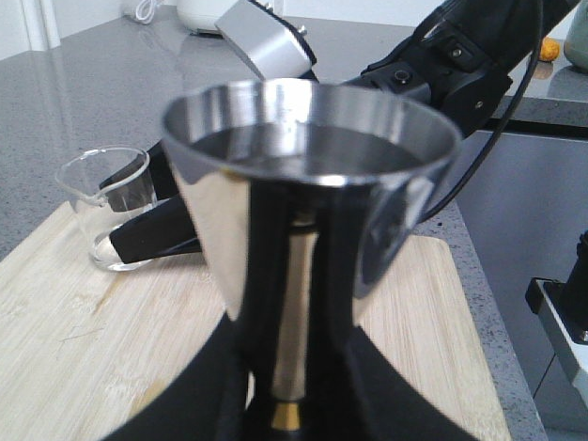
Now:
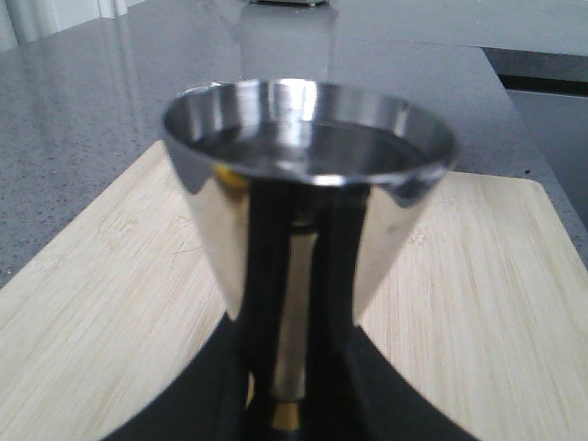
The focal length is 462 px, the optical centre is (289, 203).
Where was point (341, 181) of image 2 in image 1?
moved
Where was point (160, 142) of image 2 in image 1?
[68, 203]
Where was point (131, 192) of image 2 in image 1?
[27, 265]
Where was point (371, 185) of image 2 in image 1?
moved
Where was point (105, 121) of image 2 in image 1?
[18, 174]
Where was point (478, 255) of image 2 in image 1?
[376, 327]
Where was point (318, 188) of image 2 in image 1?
moved
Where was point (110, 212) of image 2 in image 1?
[0, 291]
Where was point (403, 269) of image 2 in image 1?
hidden
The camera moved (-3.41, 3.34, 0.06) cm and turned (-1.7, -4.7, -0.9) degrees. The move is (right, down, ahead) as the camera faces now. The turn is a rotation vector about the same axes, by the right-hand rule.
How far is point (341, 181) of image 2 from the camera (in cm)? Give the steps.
Same point in image 1: it moved, so can't triangulate
Depth ≈ 5.8 cm
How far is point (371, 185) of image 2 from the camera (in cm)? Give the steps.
Same point in image 1: it moved, so can't triangulate
Depth ≈ 5.9 cm
